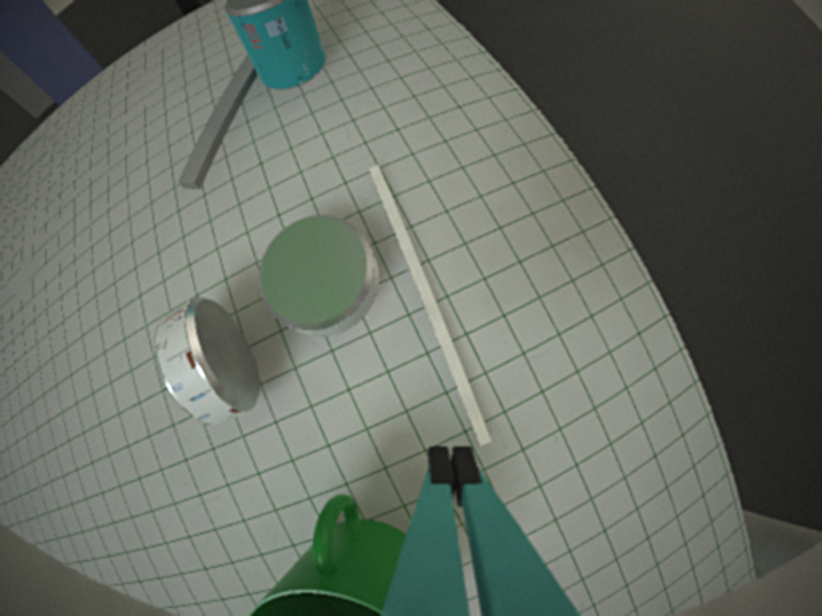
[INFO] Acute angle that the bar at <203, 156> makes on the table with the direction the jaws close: 79°
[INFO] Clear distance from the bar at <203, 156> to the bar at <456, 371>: 16.4 cm
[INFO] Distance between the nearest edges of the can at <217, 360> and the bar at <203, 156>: 13.6 cm
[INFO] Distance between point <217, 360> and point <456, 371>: 15.8 cm
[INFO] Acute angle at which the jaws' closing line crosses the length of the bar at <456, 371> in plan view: 68°
